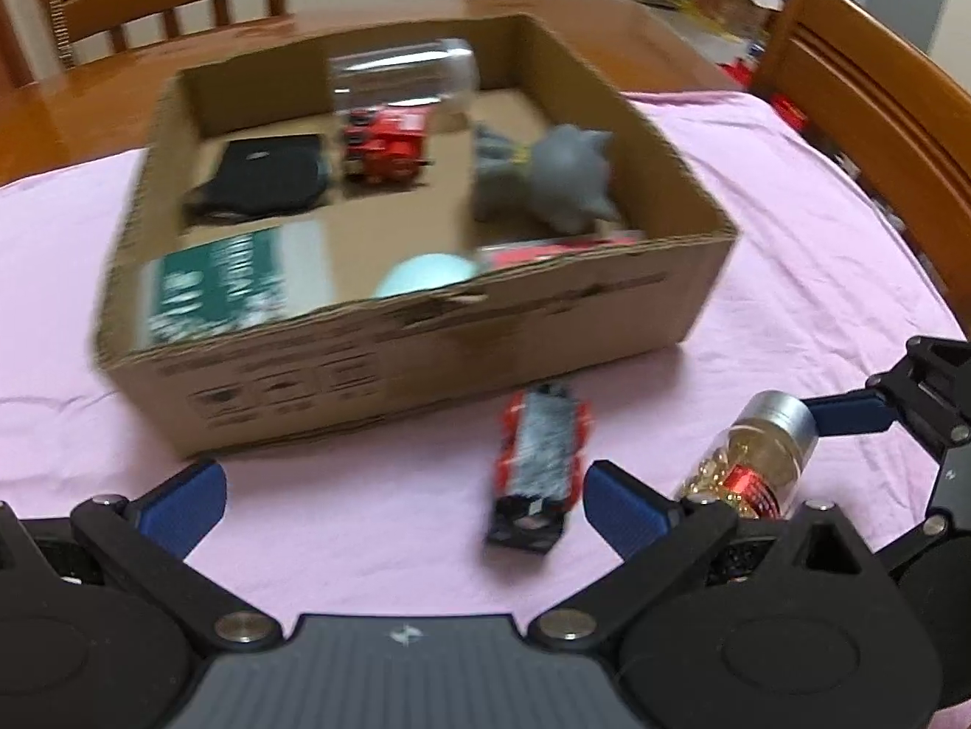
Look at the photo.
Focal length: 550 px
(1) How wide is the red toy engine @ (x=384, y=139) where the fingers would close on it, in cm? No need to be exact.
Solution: Looks like 4 cm.
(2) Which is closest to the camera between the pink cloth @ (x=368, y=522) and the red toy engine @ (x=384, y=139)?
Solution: The pink cloth is in front.
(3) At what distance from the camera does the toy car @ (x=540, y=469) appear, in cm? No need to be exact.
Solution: It's about 18 cm away.
